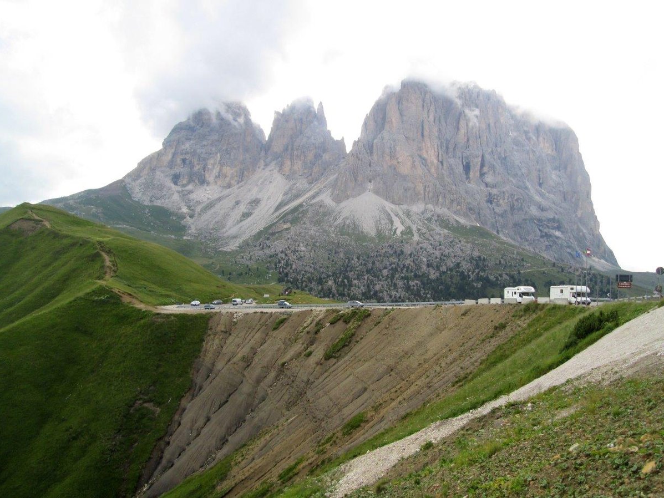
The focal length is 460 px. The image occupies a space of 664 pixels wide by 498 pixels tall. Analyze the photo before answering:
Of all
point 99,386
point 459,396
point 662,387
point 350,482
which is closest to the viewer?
point 662,387

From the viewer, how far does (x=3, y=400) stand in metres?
74.3

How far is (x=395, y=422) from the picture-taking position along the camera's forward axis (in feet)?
123

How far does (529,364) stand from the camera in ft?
106

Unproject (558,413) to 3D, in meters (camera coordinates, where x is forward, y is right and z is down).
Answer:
(19.72, 9.69, 7.07)

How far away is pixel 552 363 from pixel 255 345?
5457 centimetres

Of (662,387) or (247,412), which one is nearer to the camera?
(662,387)

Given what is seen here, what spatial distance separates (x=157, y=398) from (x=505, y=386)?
64180mm

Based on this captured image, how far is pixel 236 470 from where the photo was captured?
52.4 metres

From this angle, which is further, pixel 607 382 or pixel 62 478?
pixel 62 478

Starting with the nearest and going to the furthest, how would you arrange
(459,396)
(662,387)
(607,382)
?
(662,387)
(607,382)
(459,396)

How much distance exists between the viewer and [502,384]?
98.3 ft

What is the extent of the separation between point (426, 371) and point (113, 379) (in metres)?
59.7

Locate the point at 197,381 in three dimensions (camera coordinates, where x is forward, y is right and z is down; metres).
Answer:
(79.71, -23.27, 23.03)

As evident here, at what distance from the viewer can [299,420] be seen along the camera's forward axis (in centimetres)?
5307

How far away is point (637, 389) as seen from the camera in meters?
18.0

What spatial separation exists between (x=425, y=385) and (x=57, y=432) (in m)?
60.7

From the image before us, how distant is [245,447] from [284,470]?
16.3 metres

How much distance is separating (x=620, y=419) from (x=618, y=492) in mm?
4894

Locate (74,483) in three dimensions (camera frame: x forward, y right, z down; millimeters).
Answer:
(63479, -35485, 32314)

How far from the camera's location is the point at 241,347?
7885 centimetres

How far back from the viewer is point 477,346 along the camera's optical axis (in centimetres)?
4331

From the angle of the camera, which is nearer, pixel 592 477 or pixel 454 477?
pixel 592 477
